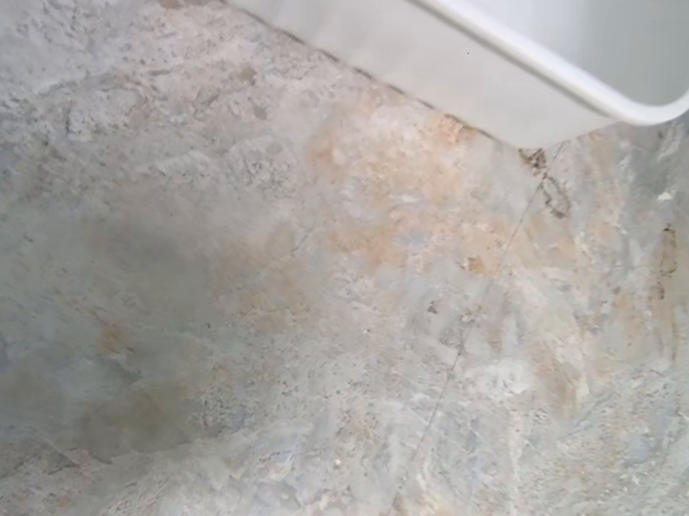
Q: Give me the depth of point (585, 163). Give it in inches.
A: 10.2 in
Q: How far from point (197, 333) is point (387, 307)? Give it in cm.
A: 7.6 cm
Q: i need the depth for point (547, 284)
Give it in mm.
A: 240 mm
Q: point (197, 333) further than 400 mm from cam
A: no
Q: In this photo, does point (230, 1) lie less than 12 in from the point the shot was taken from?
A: yes
